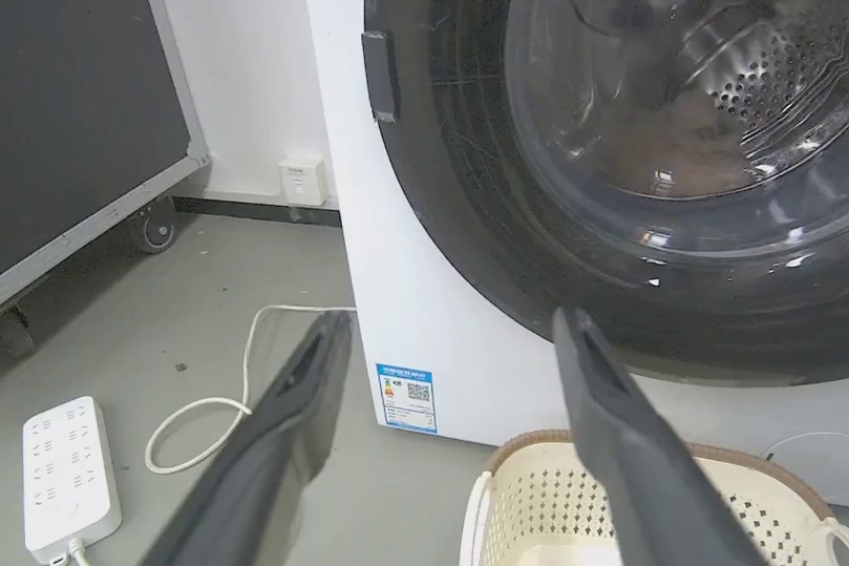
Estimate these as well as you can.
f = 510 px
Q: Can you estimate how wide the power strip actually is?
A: Roughly 110 mm.
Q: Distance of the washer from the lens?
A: It's 403 mm away.
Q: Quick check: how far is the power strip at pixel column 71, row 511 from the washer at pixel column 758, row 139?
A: About 816 mm apart.
